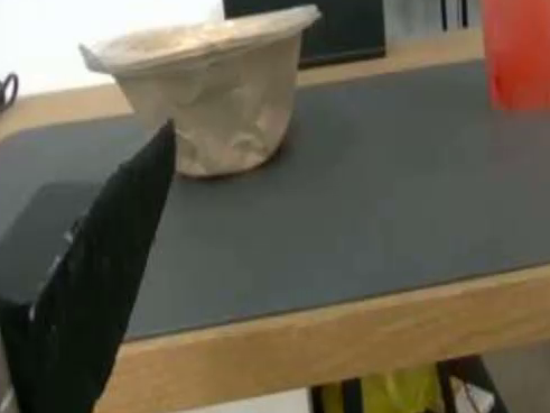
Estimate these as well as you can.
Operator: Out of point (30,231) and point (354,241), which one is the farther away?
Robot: point (354,241)
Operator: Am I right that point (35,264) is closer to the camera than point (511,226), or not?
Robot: yes
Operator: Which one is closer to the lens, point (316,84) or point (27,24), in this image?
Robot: point (316,84)
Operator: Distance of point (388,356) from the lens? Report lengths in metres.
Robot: 0.216 meters
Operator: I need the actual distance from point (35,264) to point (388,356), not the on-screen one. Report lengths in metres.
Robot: 0.157 meters
